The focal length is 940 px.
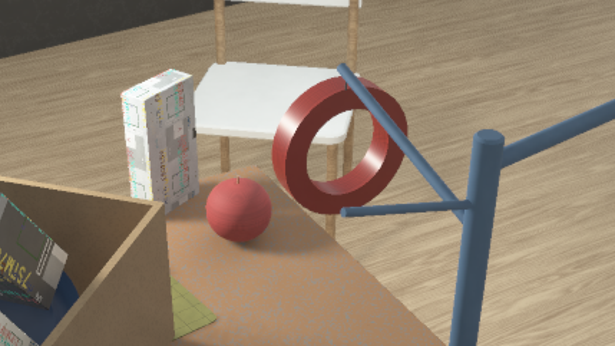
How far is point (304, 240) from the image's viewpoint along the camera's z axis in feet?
3.886

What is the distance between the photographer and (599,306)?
98.88 inches

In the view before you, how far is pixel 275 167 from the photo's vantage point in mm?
757

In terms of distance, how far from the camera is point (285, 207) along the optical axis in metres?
1.253

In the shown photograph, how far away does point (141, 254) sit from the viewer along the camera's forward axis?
89.3cm

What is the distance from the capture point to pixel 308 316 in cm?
105.1
